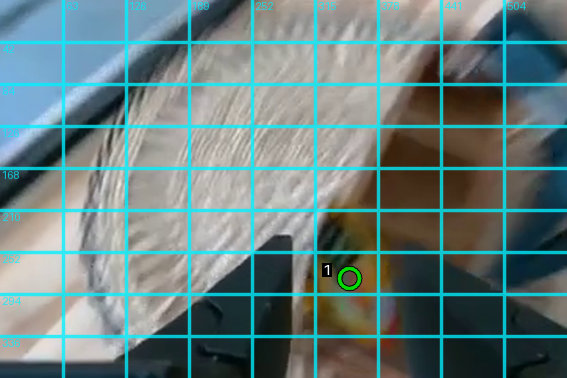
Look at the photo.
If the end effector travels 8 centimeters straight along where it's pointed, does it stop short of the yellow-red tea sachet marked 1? Yep
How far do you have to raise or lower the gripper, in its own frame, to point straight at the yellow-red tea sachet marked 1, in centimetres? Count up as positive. -9.1
